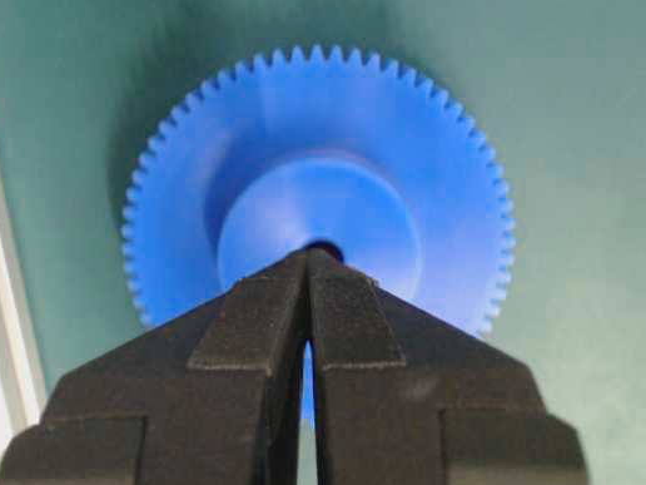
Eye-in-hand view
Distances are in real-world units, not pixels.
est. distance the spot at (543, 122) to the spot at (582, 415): 3.6 inches.
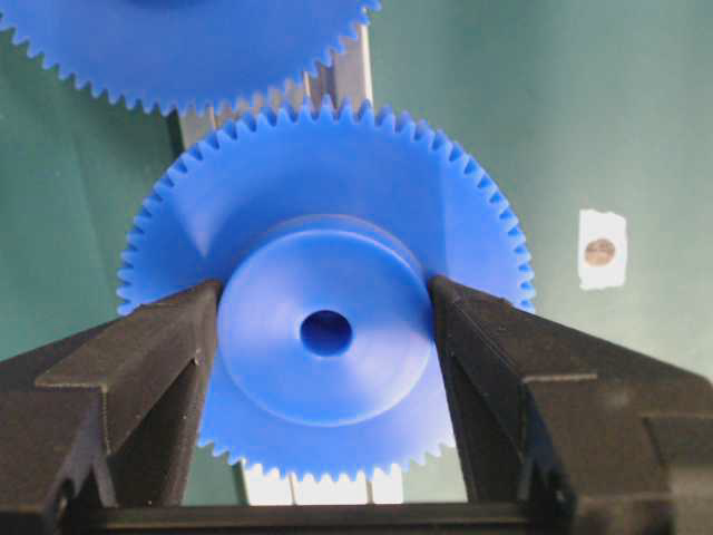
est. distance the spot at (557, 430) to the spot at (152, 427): 3.0 inches.
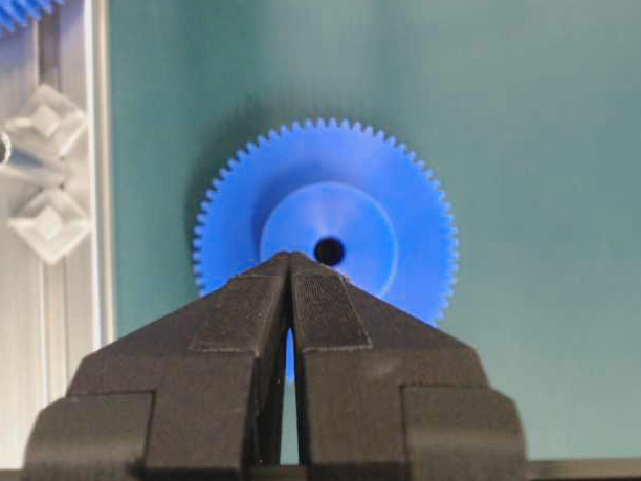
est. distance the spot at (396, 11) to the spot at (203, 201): 4.5 inches.
